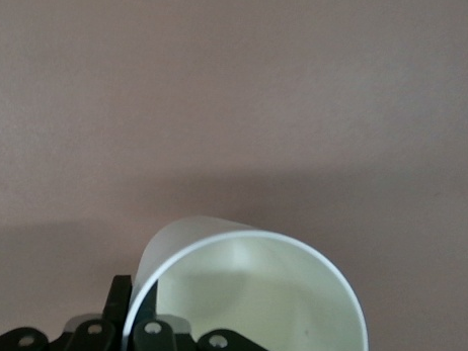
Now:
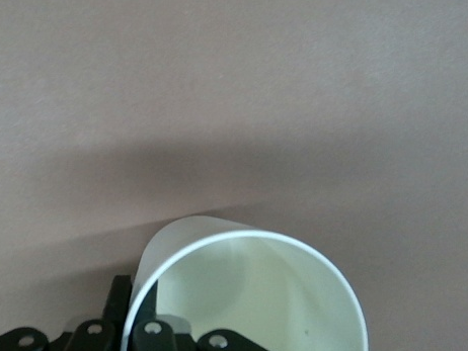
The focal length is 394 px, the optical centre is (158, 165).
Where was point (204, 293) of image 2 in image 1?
[70, 309]
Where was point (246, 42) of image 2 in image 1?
[118, 143]
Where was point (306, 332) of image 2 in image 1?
moved
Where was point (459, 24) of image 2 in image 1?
[273, 145]
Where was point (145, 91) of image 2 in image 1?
[45, 169]
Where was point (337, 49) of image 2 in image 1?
[183, 153]
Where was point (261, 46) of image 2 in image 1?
[129, 146]
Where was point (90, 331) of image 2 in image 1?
on the gripper
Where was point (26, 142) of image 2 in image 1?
out of view
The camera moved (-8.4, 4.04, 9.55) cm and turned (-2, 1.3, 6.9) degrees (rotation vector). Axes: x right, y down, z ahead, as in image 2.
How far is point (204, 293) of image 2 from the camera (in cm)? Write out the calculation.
Same point in image 1: (70, 309)
Lens distortion: small
With the camera's turn undone = (70, 309) rotated by (2, -1.3, -6.9) degrees = (79, 304)
Parallax in x = 79 - 204 = -125 px
Pixels from centre = 79 - 158 = -79 px
Depth = (focal length * move right - pixels from centre * move ahead) / parallax = (394 * (-8.4) - (-79) * 9.55) / (-125) = (-3309.6 - (-754.45)) / (-125) = -2555.15 / (-125) = 20.4 cm
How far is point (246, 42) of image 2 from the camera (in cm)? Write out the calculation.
Same point in image 1: (118, 143)
Lens distortion: small
With the camera's turn undone = (118, 143) rotated by (2, -1.3, -6.9) degrees = (106, 135)
Parallax in x = 106 - 246 = -140 px
Pixels from centre = 106 - 158 = -52 px
Depth = (focal length * move right - pixels from centre * move ahead) / parallax = (394 * (-8.4) - (-52) * 9.55) / (-140) = (-3309.6 - (-496.6)) / (-140) = -2813 / (-140) = 20.1 cm
